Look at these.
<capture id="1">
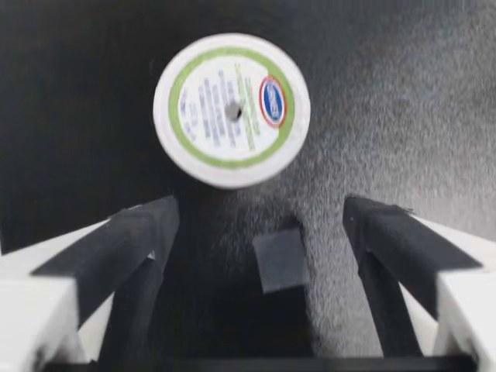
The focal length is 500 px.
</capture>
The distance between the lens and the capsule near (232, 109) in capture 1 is 150 millimeters.
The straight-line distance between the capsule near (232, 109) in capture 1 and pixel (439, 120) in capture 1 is 85 millimeters.
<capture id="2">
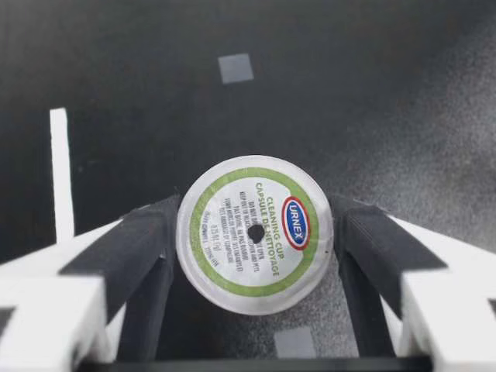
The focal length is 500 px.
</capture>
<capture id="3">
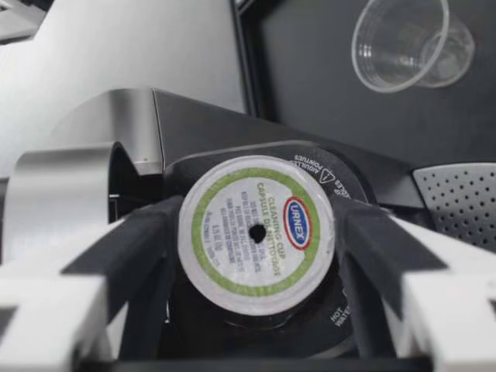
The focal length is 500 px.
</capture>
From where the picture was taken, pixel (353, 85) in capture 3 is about 493 millimeters away.
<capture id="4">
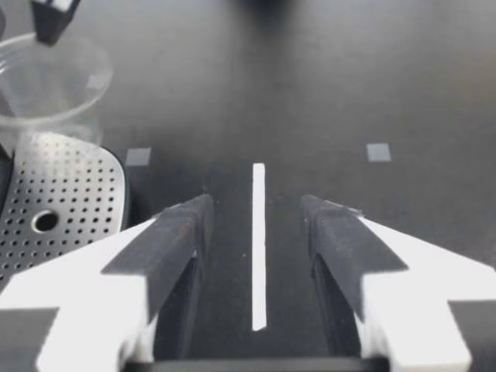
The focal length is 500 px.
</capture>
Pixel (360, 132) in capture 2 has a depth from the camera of 269 millimeters.
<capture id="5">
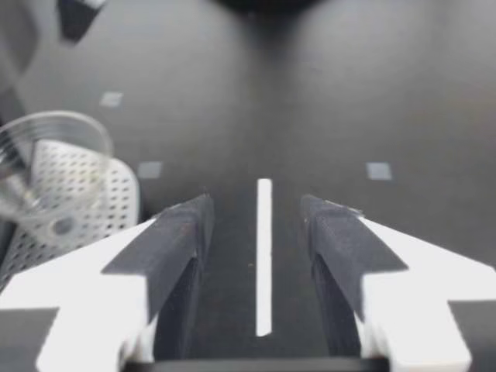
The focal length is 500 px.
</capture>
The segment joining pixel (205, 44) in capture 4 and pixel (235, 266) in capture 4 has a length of 240 millimeters.
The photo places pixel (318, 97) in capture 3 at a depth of 533 millimeters.
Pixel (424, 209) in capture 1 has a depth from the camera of 183 millimeters.
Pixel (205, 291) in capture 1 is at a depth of 173 millimeters.
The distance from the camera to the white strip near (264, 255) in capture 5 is 389 millimeters.
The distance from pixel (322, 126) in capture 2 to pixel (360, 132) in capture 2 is 21 millimeters.
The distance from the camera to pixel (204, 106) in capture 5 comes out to 486 millimeters.
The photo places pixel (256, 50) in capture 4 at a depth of 487 millimeters.
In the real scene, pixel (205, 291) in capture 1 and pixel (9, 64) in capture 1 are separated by 110 millimeters, point to point.
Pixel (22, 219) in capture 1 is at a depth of 174 millimeters.
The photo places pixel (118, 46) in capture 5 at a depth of 539 millimeters.
